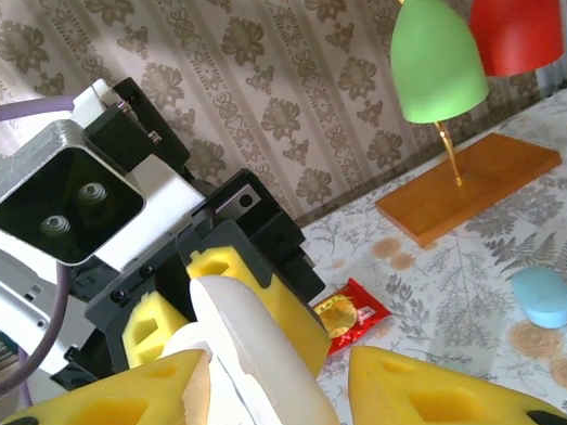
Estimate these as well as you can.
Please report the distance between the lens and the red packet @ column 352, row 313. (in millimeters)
471 mm
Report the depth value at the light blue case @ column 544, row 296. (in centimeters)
37.2 cm
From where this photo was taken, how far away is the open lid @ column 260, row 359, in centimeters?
9.4 cm
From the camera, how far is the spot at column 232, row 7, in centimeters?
61.6 cm
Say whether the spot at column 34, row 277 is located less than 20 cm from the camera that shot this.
no
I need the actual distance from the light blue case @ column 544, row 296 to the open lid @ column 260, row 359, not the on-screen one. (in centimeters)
36.4 cm
